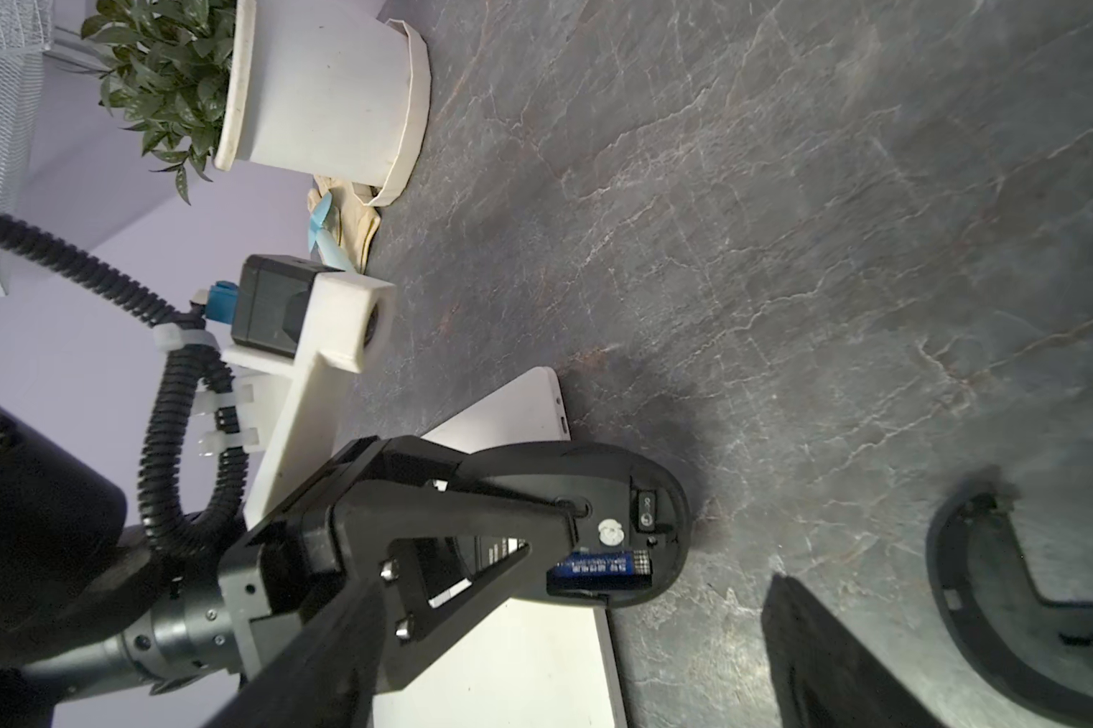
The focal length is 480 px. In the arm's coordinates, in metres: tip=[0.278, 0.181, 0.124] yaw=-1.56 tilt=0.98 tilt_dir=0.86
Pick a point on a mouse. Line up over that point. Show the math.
Mouse: at (615, 466)
Going straight down, the gripper lands at: (814, 516)
Gap right in the picture ≈ -0.049 m
Gap up in the picture ≈ 0.016 m
Picture right, in the arm's axes = (cos(yaw), sin(yaw)) = (cos(-1.56), sin(-1.56)) = (0.011, -1.000)
Picture up, in the arm's axes = (-sin(yaw), cos(yaw)) = (1.000, 0.011)
Move = gap right × picture right + gap up × picture up = -0.049 × (0.011, -1.000) + 0.016 × (1.000, 0.011) = (0.015, 0.049) m
Target = tip + move = (0.278, 0.181) + (0.015, 0.049) = (0.293, 0.230) m
Distance to move = √(0.015² + 0.049²) = 0.051 m
Already lined up (within 0.02 m)? 0.051 ≥ 0.02, so no
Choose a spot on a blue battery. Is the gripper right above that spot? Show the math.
Blue battery: at (597, 569)
Going straight down, the gripper lands at: (814, 516)
Gap right in the picture ≈ -0.061 m
Gap up in the picture ≈ -0.022 m
Picture right, in the arm's axes = (cos(yaw), sin(yaw)) = (cos(-1.56), sin(-1.56)) = (0.011, -1.000)
Picture up, in the arm's axes = (-sin(yaw), cos(yaw)) = (1.000, 0.011)
Move = gap right × picture right + gap up × picture up = -0.061 × (0.011, -1.000) + (-0.022) × (1.000, 0.011) = (-0.023, 0.061) m
Target = tip + move = (0.278, 0.181) + (-0.023, 0.061) = (0.255, 0.242) m
Distance to move = √((-0.023)² + 0.061²) = 0.065 m
Lined up (within 0.02 m)? 0.065 ≥ 0.02, so no
